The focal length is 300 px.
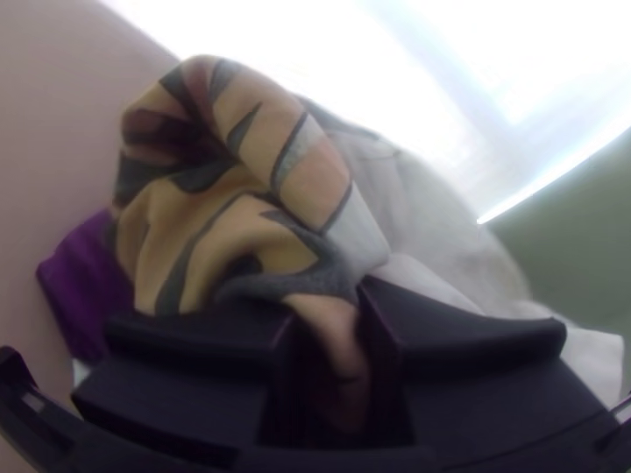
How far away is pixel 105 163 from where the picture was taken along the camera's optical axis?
175 mm

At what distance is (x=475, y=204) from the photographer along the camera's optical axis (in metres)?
0.55

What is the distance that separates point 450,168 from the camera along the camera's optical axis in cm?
50.4

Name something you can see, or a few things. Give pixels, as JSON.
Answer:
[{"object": "printed cloth", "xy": [214, 220]}]

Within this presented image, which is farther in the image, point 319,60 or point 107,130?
point 319,60

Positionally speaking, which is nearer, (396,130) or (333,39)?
(333,39)

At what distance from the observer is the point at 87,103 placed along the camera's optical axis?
0.17 metres

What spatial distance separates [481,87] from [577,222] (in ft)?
1.11

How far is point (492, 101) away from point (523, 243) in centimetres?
31.0

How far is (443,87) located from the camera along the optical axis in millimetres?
403

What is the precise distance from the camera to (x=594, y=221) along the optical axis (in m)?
0.40

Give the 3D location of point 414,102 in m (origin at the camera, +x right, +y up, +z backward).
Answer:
(0.159, 0.216, -0.434)

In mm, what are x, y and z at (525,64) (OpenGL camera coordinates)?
(329, 263, -329)

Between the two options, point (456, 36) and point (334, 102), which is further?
point (334, 102)

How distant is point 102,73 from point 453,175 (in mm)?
560

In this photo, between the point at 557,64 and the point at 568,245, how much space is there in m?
0.36

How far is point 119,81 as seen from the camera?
7.92 inches

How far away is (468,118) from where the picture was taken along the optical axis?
428 mm
